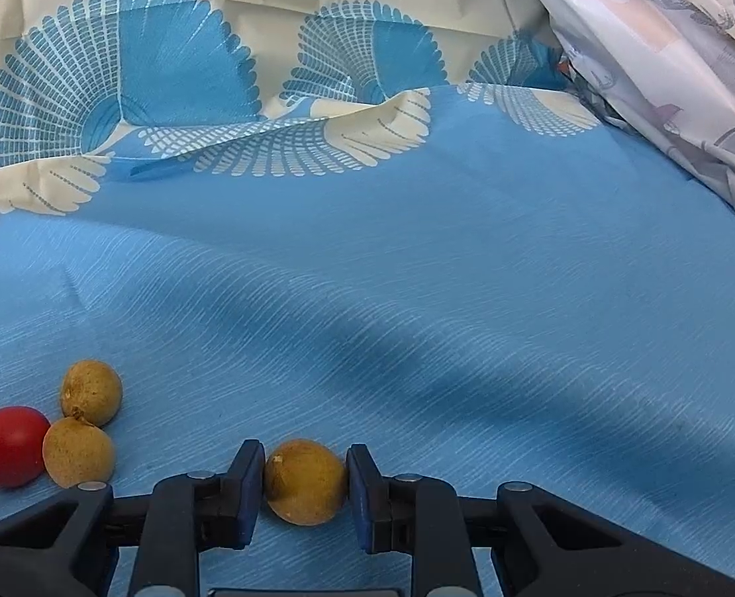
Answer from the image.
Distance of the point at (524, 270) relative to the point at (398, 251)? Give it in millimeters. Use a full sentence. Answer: The segment joining the point at (398, 251) and the point at (524, 270) has a length of 71 millimetres.
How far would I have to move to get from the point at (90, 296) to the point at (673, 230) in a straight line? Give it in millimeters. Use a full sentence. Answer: distance from the point at (90, 296) to the point at (673, 230) is roughly 402 millimetres
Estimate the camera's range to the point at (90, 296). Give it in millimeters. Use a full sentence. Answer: The point at (90, 296) has a depth from the camera of 212 millimetres.
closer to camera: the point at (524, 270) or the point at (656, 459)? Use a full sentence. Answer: Between the point at (524, 270) and the point at (656, 459), the lens is nearest to the point at (656, 459).
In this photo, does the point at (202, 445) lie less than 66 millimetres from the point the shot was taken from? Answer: no
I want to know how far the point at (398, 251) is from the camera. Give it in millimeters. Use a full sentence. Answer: The point at (398, 251) sits 273 millimetres from the camera.
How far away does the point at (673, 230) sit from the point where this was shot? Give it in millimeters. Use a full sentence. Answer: From the look of it, the point at (673, 230) is 339 millimetres from the camera.
